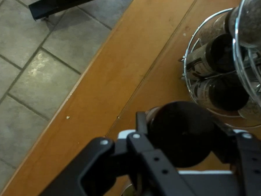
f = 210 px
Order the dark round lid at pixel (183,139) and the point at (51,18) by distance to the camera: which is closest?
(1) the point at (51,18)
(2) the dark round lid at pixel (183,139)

2

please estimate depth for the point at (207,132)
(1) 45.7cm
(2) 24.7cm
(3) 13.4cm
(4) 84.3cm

3

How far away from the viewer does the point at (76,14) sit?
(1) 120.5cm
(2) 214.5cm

1

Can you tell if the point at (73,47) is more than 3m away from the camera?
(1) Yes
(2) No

2

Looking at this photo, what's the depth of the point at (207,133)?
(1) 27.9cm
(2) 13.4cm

2

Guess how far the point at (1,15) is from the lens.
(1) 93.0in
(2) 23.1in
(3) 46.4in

3

